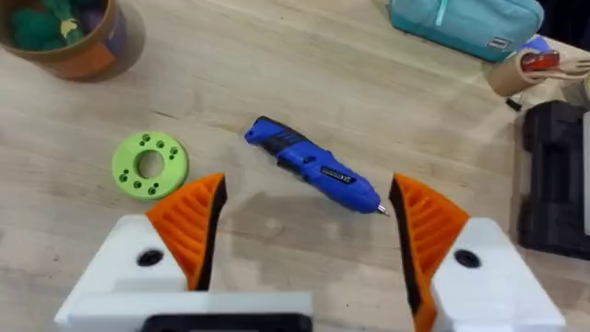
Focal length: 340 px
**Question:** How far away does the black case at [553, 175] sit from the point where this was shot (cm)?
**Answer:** 48.5 cm

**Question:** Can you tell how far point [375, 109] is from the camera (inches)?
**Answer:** 20.1 in

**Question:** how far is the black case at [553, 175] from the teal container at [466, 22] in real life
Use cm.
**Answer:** 25.5 cm

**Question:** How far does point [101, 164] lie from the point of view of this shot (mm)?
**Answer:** 447 mm

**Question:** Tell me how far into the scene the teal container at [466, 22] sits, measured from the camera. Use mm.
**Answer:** 488 mm

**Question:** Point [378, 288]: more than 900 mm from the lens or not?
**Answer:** no

